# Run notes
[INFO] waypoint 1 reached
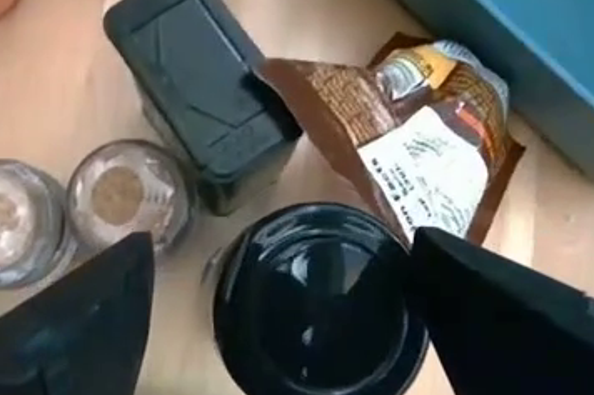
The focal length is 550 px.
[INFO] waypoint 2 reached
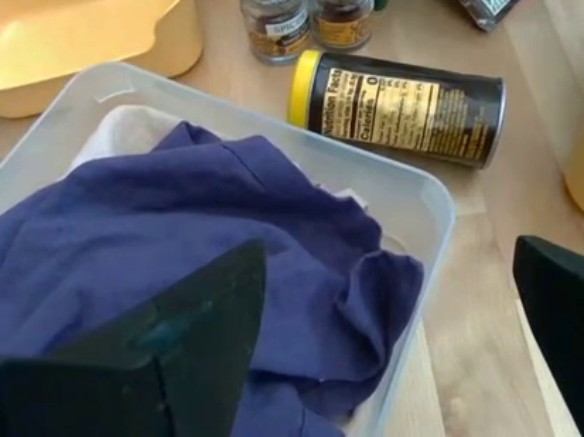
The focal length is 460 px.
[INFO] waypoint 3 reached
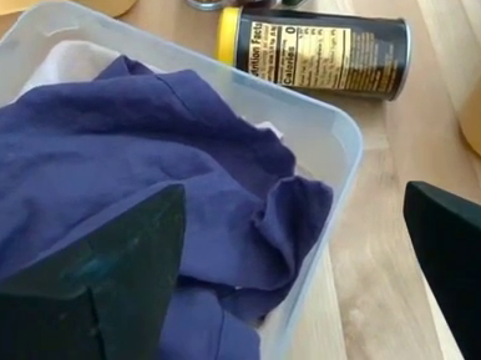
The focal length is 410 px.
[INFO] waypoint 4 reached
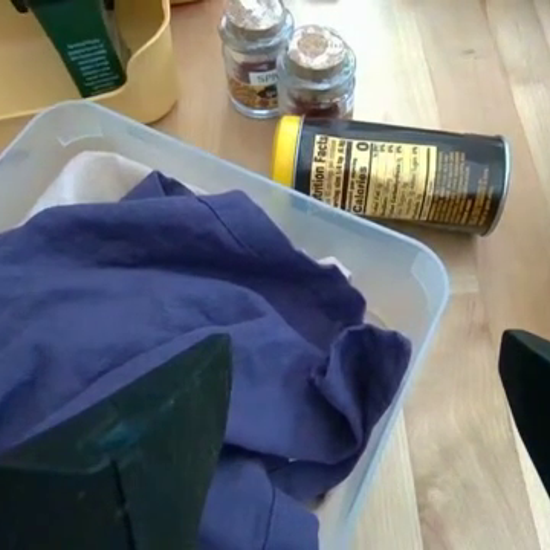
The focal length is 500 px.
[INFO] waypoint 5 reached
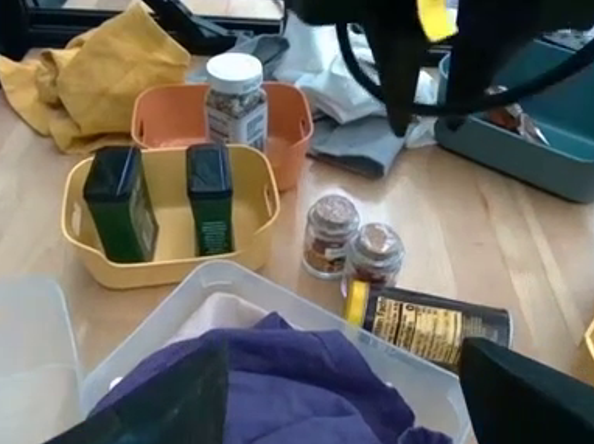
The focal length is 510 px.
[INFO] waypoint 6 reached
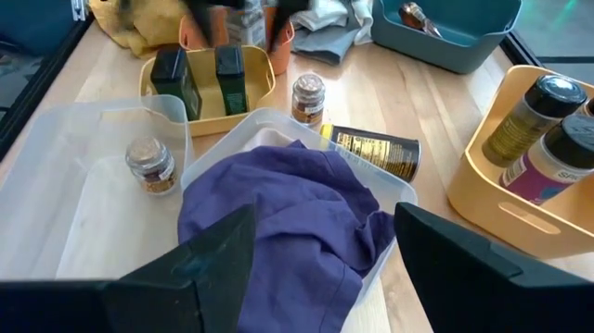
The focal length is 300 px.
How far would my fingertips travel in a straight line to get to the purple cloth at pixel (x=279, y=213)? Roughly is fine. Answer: 13 cm
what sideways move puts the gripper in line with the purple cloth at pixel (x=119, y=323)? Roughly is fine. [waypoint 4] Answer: 7 cm left
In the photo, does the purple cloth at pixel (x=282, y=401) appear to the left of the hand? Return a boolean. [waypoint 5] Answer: true
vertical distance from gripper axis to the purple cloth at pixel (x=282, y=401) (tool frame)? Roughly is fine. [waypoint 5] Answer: 10 cm down
